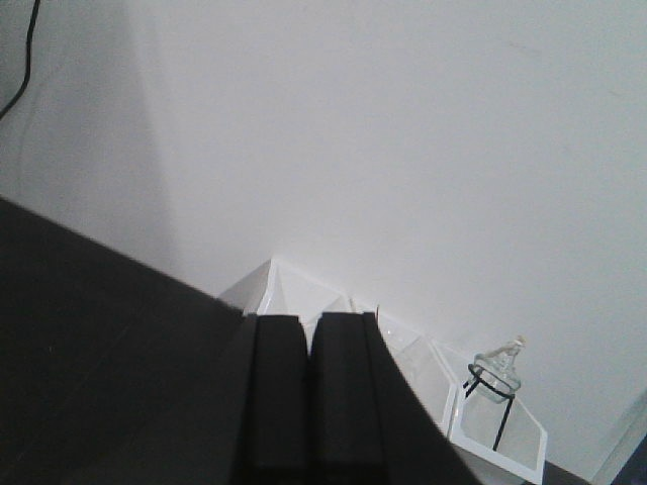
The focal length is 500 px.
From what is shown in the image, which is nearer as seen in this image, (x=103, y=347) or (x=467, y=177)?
(x=103, y=347)

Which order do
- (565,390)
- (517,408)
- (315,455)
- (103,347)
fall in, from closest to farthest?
(315,455)
(103,347)
(517,408)
(565,390)

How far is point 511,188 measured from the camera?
876 millimetres

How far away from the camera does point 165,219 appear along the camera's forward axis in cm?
86.9

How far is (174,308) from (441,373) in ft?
1.392

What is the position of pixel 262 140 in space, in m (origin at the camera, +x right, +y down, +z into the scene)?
(-0.083, -0.136, 0.850)

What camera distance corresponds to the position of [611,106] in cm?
85.7

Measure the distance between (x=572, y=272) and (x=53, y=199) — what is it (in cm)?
91.9

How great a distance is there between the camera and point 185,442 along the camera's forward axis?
2.89 inches

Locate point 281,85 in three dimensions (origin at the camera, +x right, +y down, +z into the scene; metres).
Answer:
(-0.049, -0.226, 0.835)

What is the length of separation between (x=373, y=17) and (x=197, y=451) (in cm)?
84.0

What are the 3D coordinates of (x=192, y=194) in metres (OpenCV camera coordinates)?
(-0.204, -0.046, 0.862)

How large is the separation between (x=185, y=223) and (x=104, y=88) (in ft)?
0.844

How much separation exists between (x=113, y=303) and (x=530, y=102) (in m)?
0.734

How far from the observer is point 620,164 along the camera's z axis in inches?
34.46

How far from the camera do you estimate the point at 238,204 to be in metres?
0.868

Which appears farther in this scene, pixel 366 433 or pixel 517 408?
pixel 517 408

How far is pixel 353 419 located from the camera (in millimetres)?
82

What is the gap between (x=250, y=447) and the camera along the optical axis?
78mm

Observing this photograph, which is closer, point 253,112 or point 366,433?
point 366,433

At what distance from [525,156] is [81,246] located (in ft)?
2.494

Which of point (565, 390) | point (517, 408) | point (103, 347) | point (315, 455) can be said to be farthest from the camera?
point (565, 390)

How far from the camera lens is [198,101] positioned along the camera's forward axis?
2.743 ft
